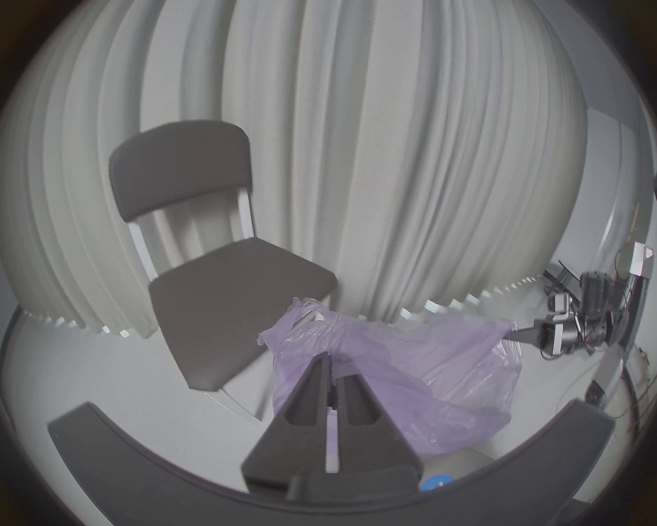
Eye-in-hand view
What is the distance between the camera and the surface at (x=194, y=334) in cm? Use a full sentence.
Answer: The surface at (x=194, y=334) has a depth from the camera of 26.4 cm.
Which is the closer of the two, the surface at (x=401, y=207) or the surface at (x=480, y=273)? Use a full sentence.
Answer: From the camera's viewpoint, the closer of the surface at (x=401, y=207) and the surface at (x=480, y=273) is the surface at (x=401, y=207).
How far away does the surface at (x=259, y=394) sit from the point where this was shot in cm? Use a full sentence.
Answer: The surface at (x=259, y=394) sits 53.3 cm from the camera.
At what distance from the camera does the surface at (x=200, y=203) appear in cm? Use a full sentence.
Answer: Measured from the camera, the surface at (x=200, y=203) is 46.3 cm away.
